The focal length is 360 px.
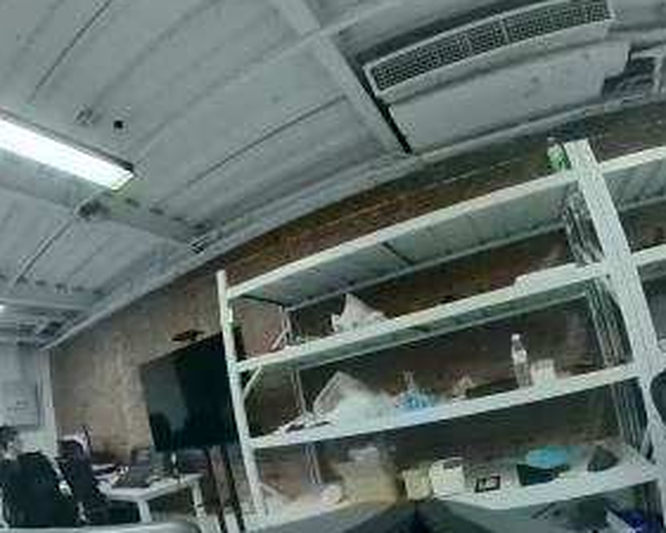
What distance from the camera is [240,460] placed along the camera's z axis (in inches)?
99.64

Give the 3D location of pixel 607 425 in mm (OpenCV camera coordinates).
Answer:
(1395, 793, 1351)

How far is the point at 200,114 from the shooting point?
2.116 meters

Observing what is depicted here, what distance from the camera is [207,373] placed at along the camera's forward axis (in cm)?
226.2

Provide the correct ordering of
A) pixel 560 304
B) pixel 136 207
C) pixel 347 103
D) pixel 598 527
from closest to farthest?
pixel 598 527, pixel 560 304, pixel 347 103, pixel 136 207

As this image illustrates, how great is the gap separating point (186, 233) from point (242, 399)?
5.898 ft

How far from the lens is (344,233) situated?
2.476 metres

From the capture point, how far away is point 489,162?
6.748ft

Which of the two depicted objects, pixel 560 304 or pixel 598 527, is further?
pixel 560 304

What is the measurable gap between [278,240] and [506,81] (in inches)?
73.71

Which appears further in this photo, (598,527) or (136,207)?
(136,207)

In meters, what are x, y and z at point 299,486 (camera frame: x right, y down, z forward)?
(-0.290, 1.515, 2.225)

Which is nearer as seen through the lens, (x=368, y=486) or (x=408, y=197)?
(x=368, y=486)

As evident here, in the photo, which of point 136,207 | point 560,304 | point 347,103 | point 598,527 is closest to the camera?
point 598,527

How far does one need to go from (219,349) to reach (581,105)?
265.2 cm

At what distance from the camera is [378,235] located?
1615mm

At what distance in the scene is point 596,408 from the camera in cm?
141.1

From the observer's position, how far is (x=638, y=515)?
96.7 centimetres

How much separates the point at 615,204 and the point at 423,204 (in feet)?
3.733

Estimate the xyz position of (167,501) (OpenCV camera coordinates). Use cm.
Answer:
(-164.7, 207.5, 284.0)

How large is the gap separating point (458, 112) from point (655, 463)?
1.934 metres

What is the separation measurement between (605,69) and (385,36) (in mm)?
1164

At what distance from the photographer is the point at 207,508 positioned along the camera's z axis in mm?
2485
